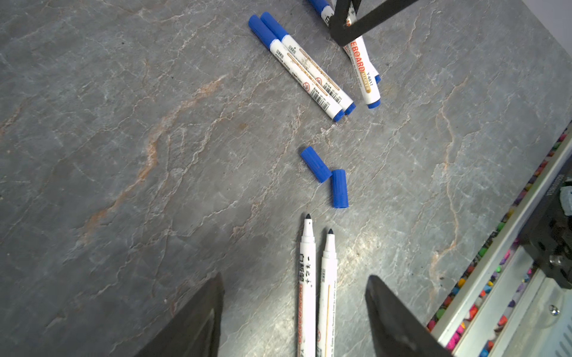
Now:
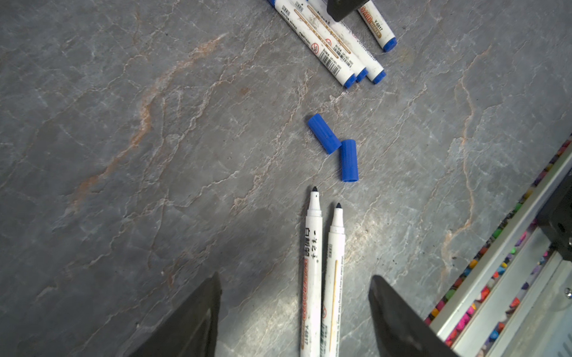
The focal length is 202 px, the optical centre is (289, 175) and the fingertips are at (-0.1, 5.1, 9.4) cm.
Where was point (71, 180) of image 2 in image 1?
[82, 214]
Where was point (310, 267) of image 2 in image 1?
[304, 292]
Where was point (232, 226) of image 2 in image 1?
[231, 253]
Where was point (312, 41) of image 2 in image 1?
[303, 80]
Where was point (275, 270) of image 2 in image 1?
[272, 295]
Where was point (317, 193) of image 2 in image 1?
[310, 220]
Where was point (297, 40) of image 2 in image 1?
[290, 79]
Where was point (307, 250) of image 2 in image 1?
[302, 275]
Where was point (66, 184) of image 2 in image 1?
[77, 218]
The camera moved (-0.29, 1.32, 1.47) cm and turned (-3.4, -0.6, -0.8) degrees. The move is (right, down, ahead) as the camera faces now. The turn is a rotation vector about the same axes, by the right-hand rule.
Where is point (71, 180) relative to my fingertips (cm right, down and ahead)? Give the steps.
In image 1: (82, 214)
Lens distortion: small, but non-square pixels can throw off triangulation
Depth by eye ≈ 14.4 cm
Right of the camera ≈ -15.7 cm
Down from the camera ≈ 0.3 cm
Offset = (right, down, depth) - fingertips = (-15.7, 0.3, 14.4) - (-0.1, 5.1, 9.4) = (-15.6, -4.8, 5.0) cm
Between the fingers? no
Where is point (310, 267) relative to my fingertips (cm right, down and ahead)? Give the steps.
In image 1: (304, 292)
Lens distortion: small, but non-square pixels can throw off triangulation
Depth by eye ≈ 15.3 cm
Right of the camera ≈ 1.6 cm
Down from the camera ≈ 6.5 cm
Offset = (right, down, depth) - fingertips = (1.6, 6.5, 15.3) - (-0.1, 5.1, 9.4) = (1.7, 1.4, 5.9) cm
Between the fingers? no
